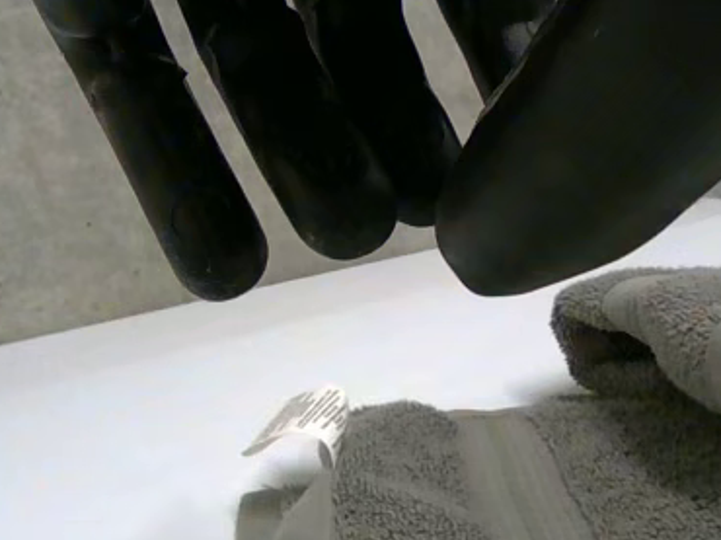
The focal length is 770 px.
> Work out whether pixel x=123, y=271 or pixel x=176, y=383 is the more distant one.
pixel x=123, y=271
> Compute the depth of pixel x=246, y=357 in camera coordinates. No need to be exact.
52 cm
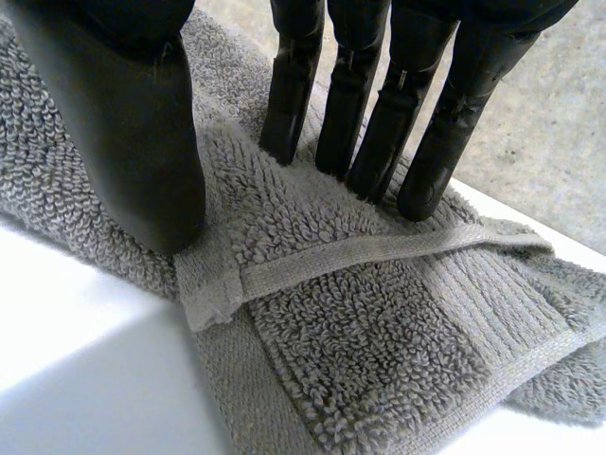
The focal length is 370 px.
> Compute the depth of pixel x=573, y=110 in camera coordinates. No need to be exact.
54 cm
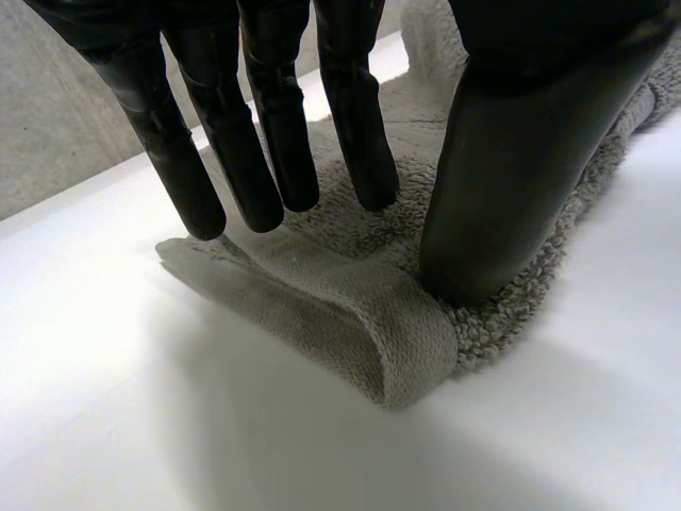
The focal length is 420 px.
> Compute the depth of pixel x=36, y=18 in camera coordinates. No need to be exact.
52 cm
